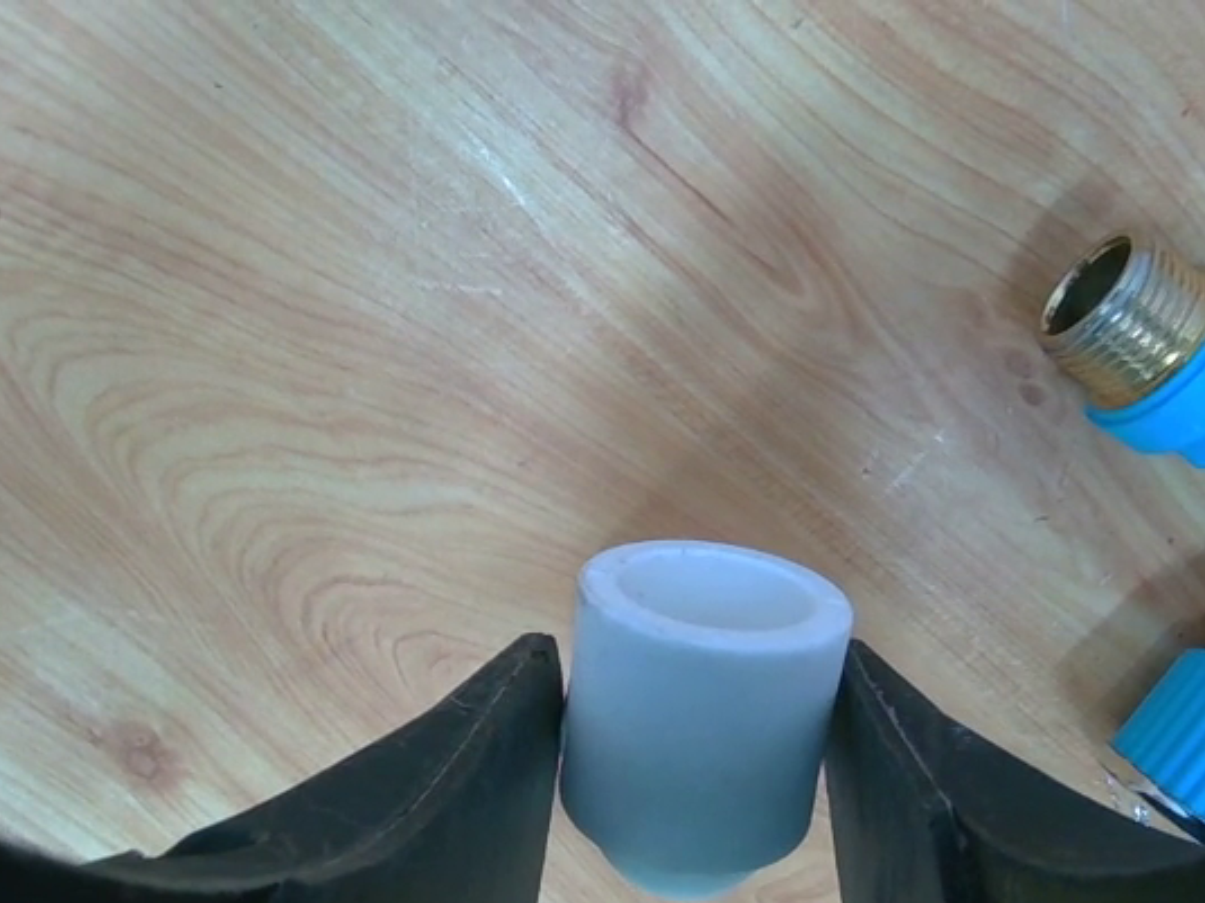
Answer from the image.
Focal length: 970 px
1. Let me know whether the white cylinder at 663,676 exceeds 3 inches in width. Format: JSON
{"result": false}
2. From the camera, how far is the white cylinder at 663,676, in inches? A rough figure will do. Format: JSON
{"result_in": 4}
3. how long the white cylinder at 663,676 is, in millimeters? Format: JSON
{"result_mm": 45}
